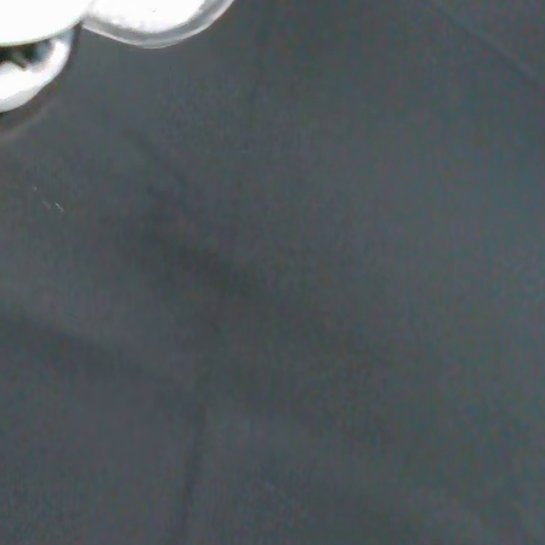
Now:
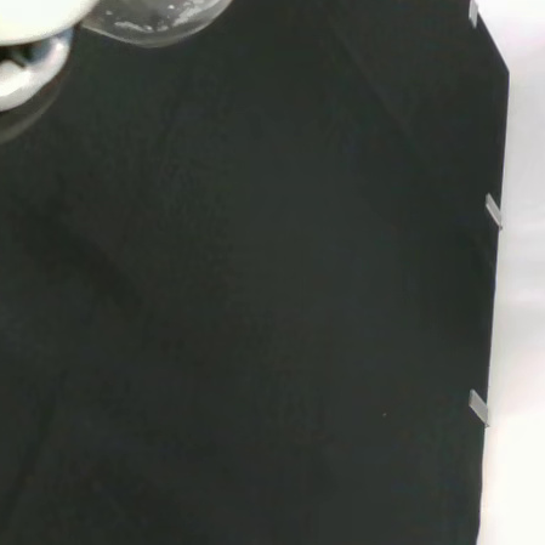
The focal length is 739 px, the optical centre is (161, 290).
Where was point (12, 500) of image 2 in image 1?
[184, 513]
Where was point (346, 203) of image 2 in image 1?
[467, 146]
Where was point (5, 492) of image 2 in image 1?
[174, 506]
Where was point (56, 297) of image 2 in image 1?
[178, 306]
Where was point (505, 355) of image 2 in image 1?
out of view
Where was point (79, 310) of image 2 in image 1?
[204, 314]
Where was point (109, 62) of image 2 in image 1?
[176, 72]
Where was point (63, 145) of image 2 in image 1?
[149, 160]
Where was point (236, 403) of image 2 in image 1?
[398, 377]
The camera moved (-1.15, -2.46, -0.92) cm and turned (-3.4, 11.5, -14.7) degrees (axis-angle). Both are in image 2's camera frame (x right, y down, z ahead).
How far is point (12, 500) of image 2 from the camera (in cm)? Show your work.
Match in image 1: (184, 513)
Lens distortion: small
With the camera's turn undone = (184, 513) rotated by (3.4, -11.5, 14.7) degrees = (-16, 450)
Parallax in y = 450 − 500 = -50 px
Pixels from centre = 450 − 290 = 160 px
Depth = (focal length × move down − pixels from centre × move ahead) ÷ parallax = (739 × (-2.46) − 160 × (-0.92)) ÷ (-50) = (-1817.94 − (-147.2)) ÷ (-50) = -1670.74 ÷ (-50) = 33.4 cm
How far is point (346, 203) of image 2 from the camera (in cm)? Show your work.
Match in image 1: (467, 146)
Lens distortion: small
With the camera's turn undone = (467, 146) rotated by (3.4, -11.5, 14.7) degrees = (338, 171)
Parallax in y = 171 − 203 = -32 px
Pixels from centre = 171 − 290 = -119 px
Depth = (focal length × move down − pixels from centre × move ahead) ÷ parallax = (739 × (-2.46) − (-119) × (-0.92)) ÷ (-32) = (-1817.94 − 109.48) ÷ (-32) = -1927.42 ÷ (-32) = 60.2 cm
